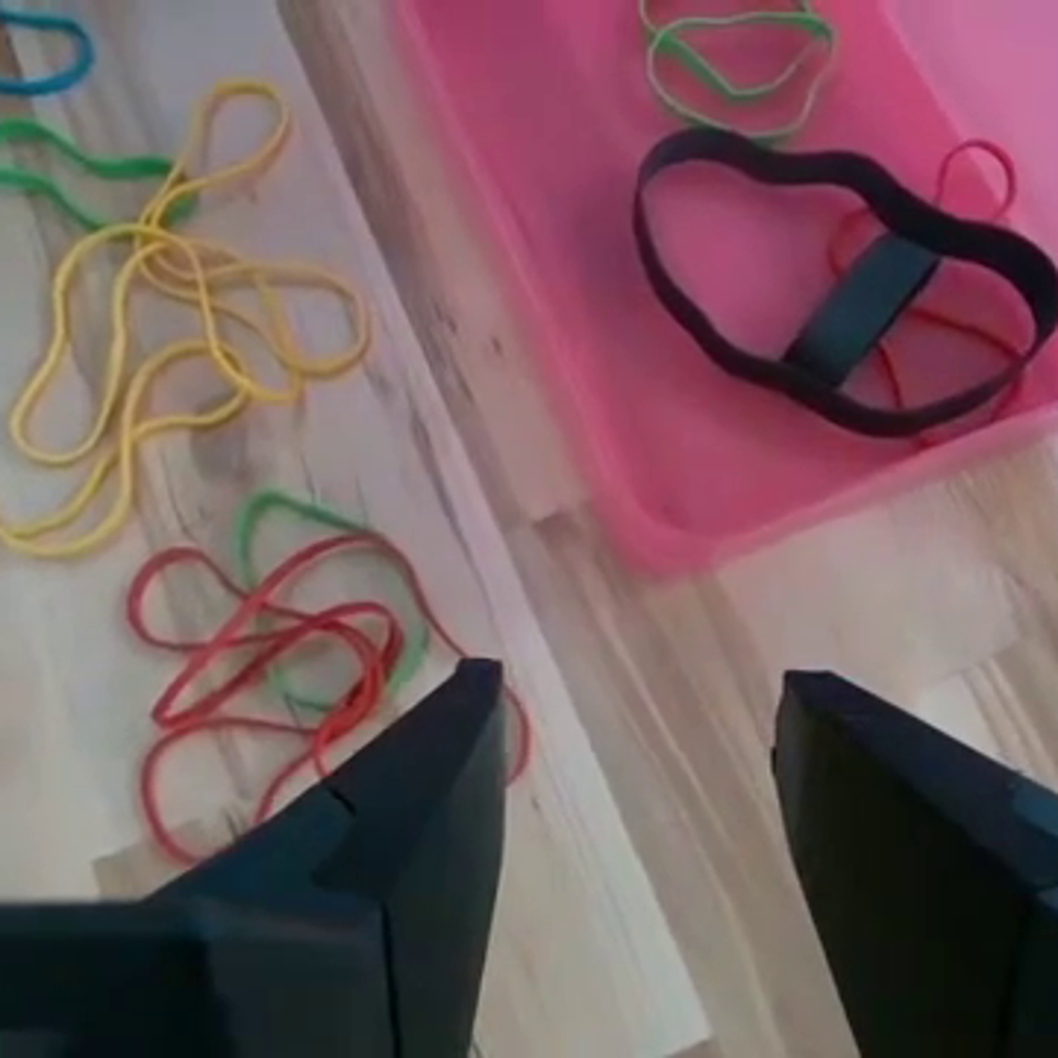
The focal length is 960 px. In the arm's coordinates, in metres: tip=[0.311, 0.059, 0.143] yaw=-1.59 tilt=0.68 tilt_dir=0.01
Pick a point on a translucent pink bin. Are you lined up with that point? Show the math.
Translucent pink bin: at (715, 468)
Where the gripper would land, going straight down: (614, 779)
Offset right in the image ~ 0.030 m
Offset up in the image ~ 0.090 m
Image right, in the arm's axes = (cos(yaw), sin(yaw)) = (cos(-1.59), sin(-1.59)) = (-0.019, -1.000)
Image up, in the arm's axes = (-sin(yaw), cos(yaw)) = (1.000, -0.019)
Move = offset right * image right + offset up * image up = 0.030 * (-0.019, -1.000) + 0.090 * (1.000, -0.019) = (0.089, -0.032) m
New position = tip + move = (0.311, 0.059) + (0.089, -0.032) = (0.400, 0.027) m
Distance to move = sqrt(0.089**2 + (-0.032)**2) = 0.095 m
Lined up (within 0.02 m)? 0.095 >= 0.02, so no
